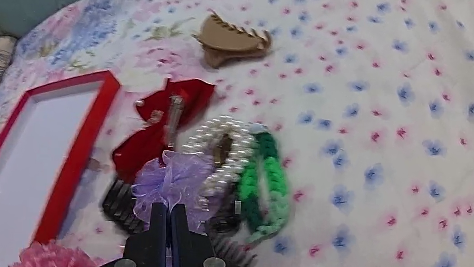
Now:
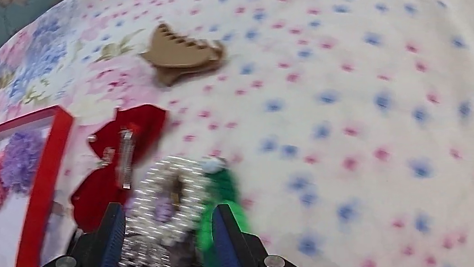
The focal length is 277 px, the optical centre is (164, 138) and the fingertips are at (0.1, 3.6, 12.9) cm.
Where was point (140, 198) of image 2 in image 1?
[186, 152]
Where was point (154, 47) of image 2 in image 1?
[206, 32]
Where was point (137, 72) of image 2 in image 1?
[186, 54]
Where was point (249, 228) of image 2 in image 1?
[287, 182]
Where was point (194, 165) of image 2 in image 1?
[242, 125]
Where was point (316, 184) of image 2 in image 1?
[346, 150]
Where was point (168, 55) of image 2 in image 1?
[219, 39]
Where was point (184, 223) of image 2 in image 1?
[228, 174]
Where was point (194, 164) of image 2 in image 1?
[242, 124]
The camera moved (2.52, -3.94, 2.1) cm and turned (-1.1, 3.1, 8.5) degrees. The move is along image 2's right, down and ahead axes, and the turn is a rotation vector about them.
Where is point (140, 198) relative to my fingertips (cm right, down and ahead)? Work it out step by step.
Match in image 1: (186, 152)
Lens distortion: small
With the camera's turn undone = (186, 152) rotated by (1.1, -3.1, -8.5) degrees = (172, 144)
Shift in y = 144 - 198 = -54 px
Pixels from centre = 144 - 138 = 6 px
Depth = (focal length · move down - pixels from centre · move ahead) / shift = (277 · (-3.94) - 6 · 2.1) / (-54) = (-1091.38 - 12.6) / (-54) = -1103.98 / (-54) = 20.4 cm
Right of the camera = (x - centre x) · depth / focal length = (140 - 164) · 20.4 / 277 = -1.8 cm
Down from the camera = (y - centre y) · depth / focal length = (198 - 138) · 20.4 / 277 = 4.4 cm
From the fingertips = (right, down, depth) - fingertips = (-1.8, 4.4, 20.4) - (0.1, 3.6, 12.9) = (-1.9, 0.8, 7.5) cm
Between the fingers? no
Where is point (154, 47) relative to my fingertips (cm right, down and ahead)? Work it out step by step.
Match in image 1: (206, 32)
Lens distortion: too large to triangulate
Depth by eye ≈ 29.2 cm
Right of the camera ≈ -1.1 cm
Down from the camera ≈ -10.0 cm
From the fingertips = (right, down, depth) - fingertips = (-1.1, -10.0, 29.2) - (0.1, 3.6, 12.9) = (-1.2, -13.6, 16.3) cm
Between the fingers? no
